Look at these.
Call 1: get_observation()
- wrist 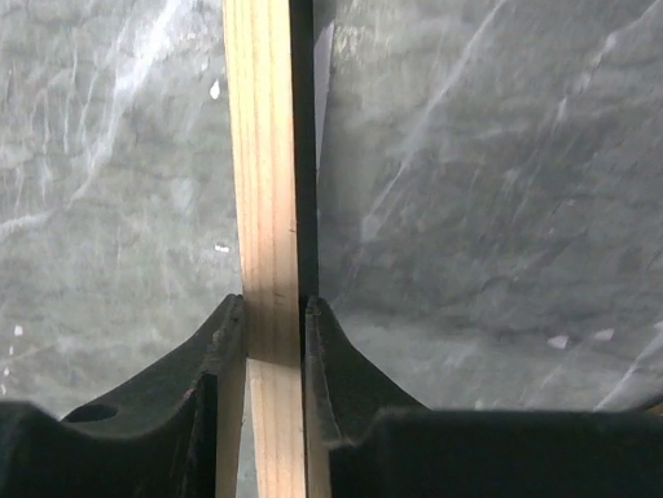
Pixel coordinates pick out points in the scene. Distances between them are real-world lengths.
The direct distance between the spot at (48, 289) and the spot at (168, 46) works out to 9.2cm.
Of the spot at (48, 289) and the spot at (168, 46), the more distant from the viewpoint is the spot at (48, 289).
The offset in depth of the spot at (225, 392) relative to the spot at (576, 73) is -3.9cm.
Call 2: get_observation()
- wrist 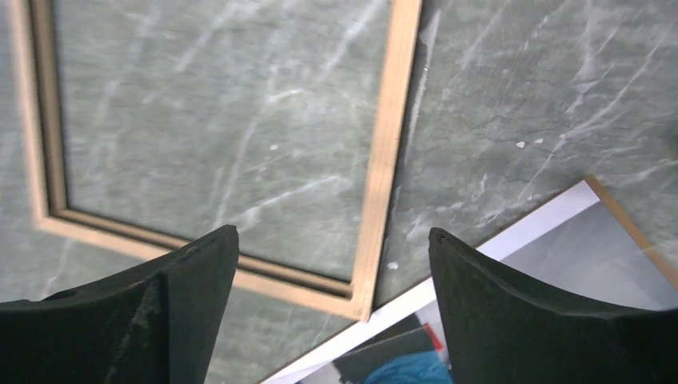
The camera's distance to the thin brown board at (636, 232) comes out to 21.1cm.
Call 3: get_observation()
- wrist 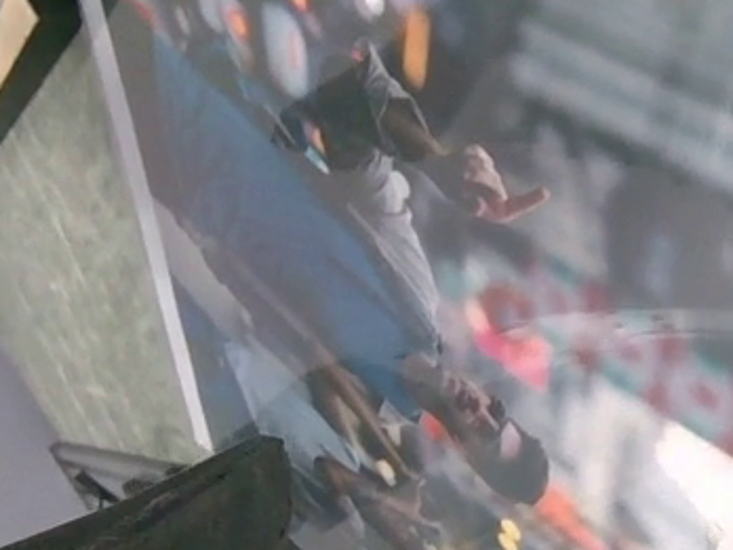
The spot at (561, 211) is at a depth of 20.2cm.
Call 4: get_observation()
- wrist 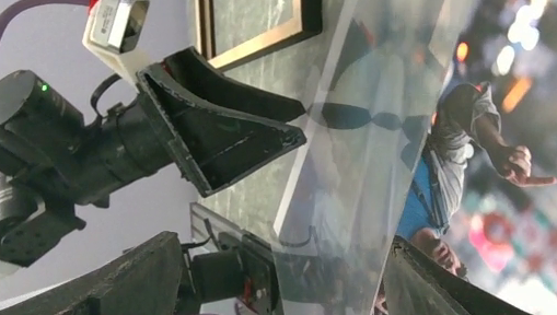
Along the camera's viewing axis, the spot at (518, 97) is 22.7cm out.
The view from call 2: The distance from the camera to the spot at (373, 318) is 27.2cm.
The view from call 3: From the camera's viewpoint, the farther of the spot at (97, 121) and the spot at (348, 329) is the spot at (97, 121).
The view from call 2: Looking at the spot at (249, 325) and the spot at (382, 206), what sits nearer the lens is the spot at (382, 206).
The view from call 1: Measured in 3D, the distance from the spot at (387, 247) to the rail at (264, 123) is 4.7cm.
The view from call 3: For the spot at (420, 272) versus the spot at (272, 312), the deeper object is the spot at (272, 312).
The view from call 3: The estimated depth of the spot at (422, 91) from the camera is 22.3cm.
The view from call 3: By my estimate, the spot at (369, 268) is 28.3cm from the camera.
